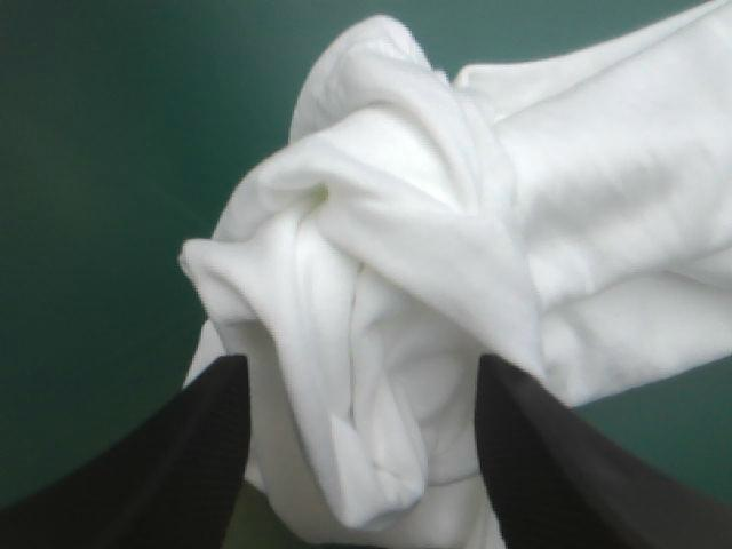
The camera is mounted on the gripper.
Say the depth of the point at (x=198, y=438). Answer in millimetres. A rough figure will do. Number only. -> 87
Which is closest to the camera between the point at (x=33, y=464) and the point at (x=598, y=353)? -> point at (x=598, y=353)
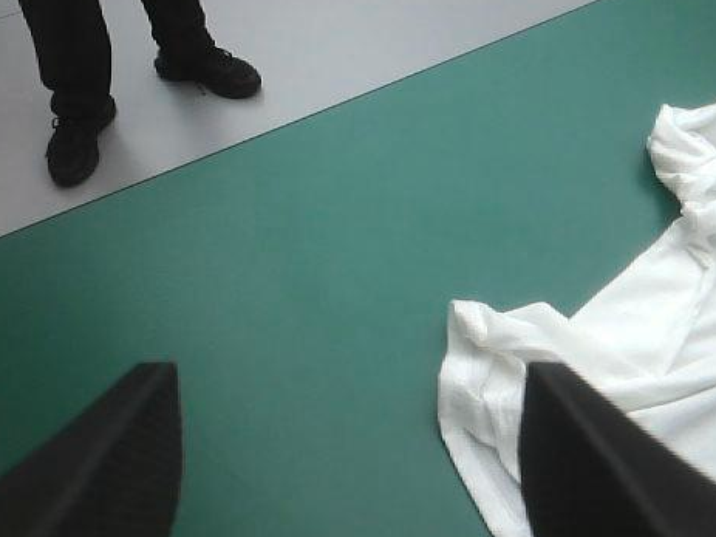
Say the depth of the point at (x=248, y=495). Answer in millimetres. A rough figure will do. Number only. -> 517
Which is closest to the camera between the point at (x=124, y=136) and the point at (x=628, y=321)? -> point at (x=628, y=321)
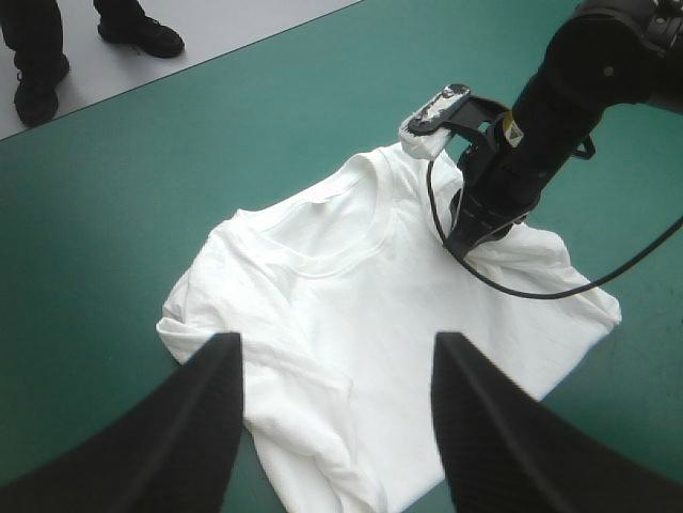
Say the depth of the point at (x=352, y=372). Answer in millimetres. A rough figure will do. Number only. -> 466
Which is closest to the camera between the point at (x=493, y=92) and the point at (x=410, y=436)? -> point at (x=410, y=436)
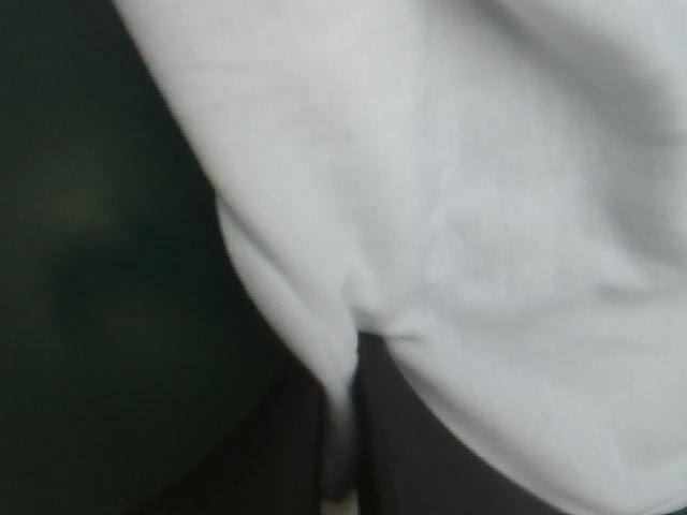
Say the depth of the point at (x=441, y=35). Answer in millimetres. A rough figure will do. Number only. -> 99
